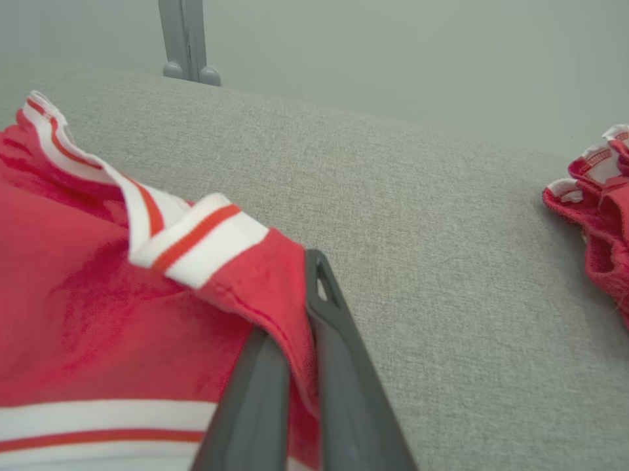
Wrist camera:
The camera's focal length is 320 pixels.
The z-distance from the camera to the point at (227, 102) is 28.6 centimetres.
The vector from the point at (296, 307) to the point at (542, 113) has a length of 72.8 centimetres.
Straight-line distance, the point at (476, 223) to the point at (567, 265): 6.1 centimetres.
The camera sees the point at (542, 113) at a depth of 61.9 centimetres.
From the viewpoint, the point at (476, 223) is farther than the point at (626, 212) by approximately 4.6 centimetres.
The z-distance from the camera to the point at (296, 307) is 8.0 centimetres.
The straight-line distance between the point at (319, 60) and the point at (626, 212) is 52.0 centimetres.
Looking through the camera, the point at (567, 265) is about 21.5 centimetres away.
